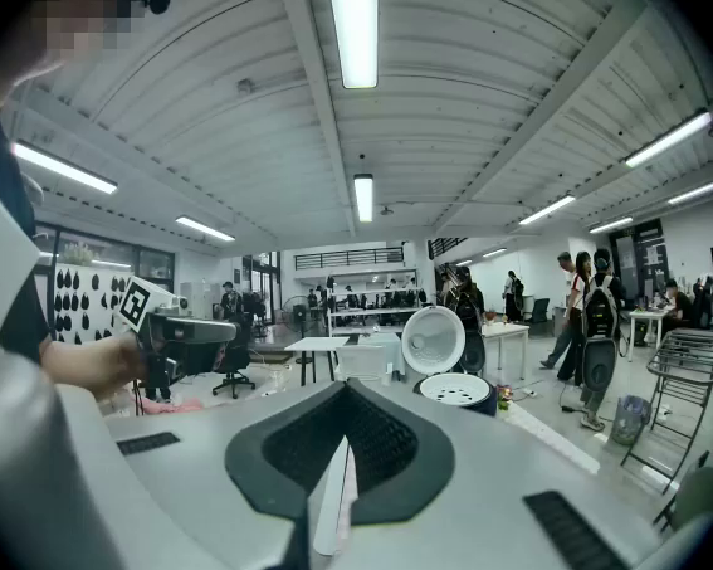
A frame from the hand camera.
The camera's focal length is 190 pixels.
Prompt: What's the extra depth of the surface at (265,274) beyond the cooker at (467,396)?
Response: Approximately 3.65 metres

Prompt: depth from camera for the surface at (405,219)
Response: Approximately 3.84 metres

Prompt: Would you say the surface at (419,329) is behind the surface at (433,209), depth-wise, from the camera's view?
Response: Nope

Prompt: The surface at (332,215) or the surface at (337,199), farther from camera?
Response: The surface at (332,215)

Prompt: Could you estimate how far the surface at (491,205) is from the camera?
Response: Approximately 2.91 metres

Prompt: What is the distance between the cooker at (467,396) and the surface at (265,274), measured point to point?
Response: Approximately 4.45 metres

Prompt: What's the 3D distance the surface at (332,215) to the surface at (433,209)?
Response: Approximately 1.92 metres

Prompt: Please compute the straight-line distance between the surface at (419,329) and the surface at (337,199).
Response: Approximately 2.64 metres

